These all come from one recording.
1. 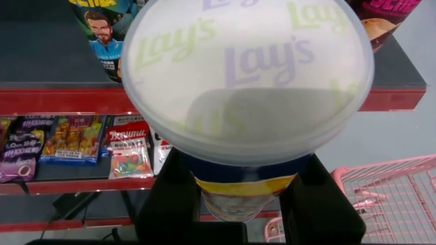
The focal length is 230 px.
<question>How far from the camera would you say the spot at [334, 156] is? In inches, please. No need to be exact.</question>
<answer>53</answer>
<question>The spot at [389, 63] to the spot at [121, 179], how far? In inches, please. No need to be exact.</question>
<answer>28</answer>
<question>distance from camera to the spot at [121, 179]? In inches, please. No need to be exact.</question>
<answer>27</answer>
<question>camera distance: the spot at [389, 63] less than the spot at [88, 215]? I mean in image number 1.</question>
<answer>Yes</answer>
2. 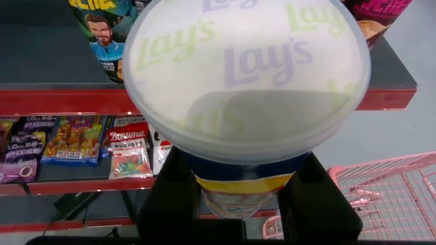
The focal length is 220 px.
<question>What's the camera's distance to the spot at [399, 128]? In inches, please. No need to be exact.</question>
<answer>58</answer>
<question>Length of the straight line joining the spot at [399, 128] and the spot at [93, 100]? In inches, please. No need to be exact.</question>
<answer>70</answer>
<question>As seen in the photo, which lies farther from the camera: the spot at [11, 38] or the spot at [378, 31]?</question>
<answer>spot at [11, 38]</answer>
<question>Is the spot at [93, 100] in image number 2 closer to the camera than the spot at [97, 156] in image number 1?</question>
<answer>Yes</answer>
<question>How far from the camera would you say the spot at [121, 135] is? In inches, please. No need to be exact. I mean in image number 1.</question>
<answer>28</answer>
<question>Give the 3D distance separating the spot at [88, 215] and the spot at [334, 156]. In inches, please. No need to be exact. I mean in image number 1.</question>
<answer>51</answer>
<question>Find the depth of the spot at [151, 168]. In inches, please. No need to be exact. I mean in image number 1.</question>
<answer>27</answer>
